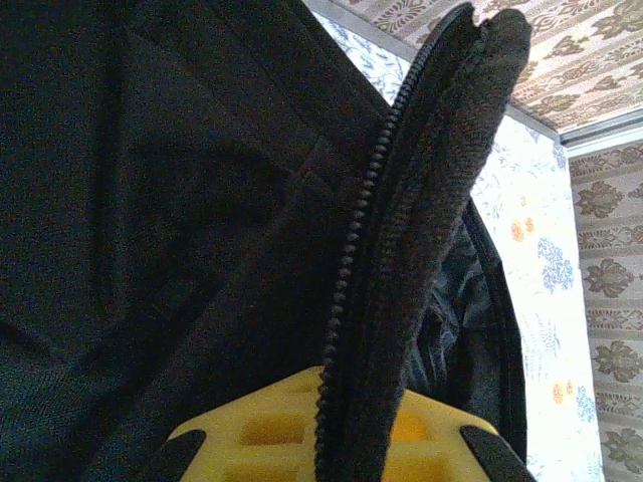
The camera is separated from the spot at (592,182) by 71.3 centimeters.
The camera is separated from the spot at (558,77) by 54.5 centimeters.
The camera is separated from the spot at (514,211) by 53.9 centimeters.
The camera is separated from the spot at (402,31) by 44.3 centimeters.
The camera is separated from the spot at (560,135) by 73.1 centimeters.
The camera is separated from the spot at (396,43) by 43.8 centimeters.
